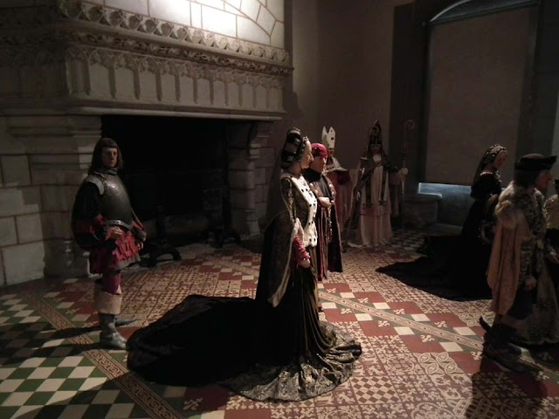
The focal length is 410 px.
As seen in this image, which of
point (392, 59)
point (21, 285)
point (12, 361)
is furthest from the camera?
point (392, 59)

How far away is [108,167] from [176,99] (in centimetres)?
226

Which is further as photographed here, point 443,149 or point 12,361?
point 443,149

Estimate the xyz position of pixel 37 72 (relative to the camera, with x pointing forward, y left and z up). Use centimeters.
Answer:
(452, 269, 152)

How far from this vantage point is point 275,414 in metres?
2.63

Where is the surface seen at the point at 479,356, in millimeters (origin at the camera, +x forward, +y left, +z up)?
(3285, -1620, -1190)

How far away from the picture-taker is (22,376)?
122 inches

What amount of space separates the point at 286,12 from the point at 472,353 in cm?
612

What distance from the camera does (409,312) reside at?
4.14 meters

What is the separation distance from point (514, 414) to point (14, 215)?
5.30m

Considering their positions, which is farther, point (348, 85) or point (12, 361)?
point (348, 85)

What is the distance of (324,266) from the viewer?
140 inches

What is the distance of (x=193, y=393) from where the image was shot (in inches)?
112

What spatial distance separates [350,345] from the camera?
11.0ft

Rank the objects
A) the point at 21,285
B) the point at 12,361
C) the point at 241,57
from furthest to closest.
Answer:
the point at 241,57 → the point at 21,285 → the point at 12,361

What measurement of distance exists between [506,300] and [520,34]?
17.8 feet

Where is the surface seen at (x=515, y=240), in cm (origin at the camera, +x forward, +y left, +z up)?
(296, -172, -23)

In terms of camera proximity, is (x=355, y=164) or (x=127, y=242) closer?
(x=127, y=242)

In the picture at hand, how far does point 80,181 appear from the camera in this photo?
4.82 metres

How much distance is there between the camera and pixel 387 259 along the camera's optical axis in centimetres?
592

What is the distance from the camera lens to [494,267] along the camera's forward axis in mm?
3088

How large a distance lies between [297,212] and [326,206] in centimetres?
51

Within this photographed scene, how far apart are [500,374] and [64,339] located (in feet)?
11.9
